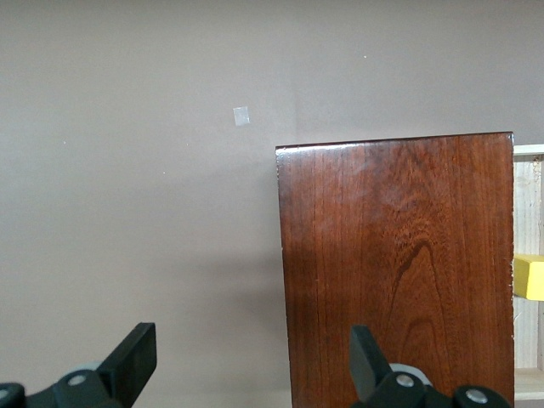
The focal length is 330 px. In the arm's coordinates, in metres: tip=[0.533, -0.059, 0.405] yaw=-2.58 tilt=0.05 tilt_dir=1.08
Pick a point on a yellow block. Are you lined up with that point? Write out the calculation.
Yellow block: at (528, 265)
Going straight down, the gripper lands at: (278, 217)
Offset right in the image ≈ 0.310 m
Offset up in the image ≈ -0.043 m
Image right, in the arm's axes = (cos(yaw), sin(yaw)) = (cos(-2.58), sin(-2.58)) = (-0.846, -0.533)
Image up, in the arm's axes = (-sin(yaw), cos(yaw)) = (0.533, -0.846)
Move = offset right × image right + offset up × image up = 0.310 × (-0.846, -0.533) + (-0.043) × (0.533, -0.846) = (-0.285, -0.129) m
New position = tip + move = (0.533, -0.059) + (-0.285, -0.129) = (0.248, -0.188) m
Length of the move = √((-0.285)² + (-0.129)²) = 0.313 m
Lined up (within 0.02 m)? 0.313 ≥ 0.02, so no
